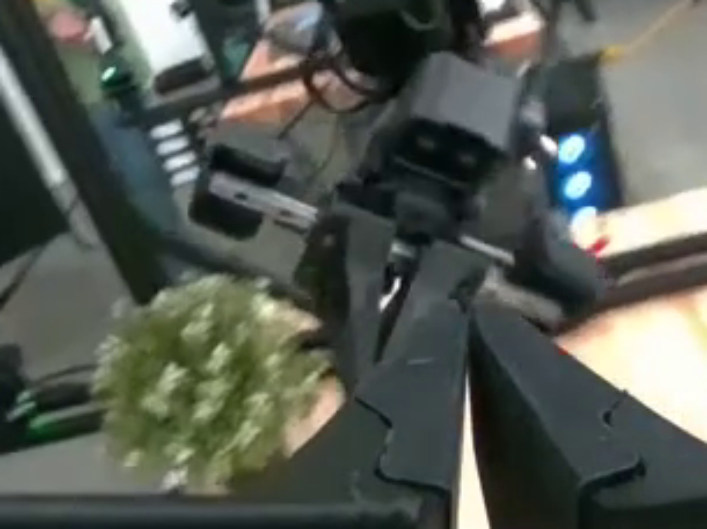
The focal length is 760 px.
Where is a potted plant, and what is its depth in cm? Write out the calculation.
Location: (216, 393)
Edges: (106, 421), (304, 350)
Apparent span = √((304 - 106)² + (421 - 350)²) = 210 px
True span ≈ 16.7 cm
Distance = focal length × true span / apparent span = 760 × 16.7 / 210 = 60.4 cm
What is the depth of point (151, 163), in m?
1.878
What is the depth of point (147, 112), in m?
1.873
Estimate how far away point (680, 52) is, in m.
3.516
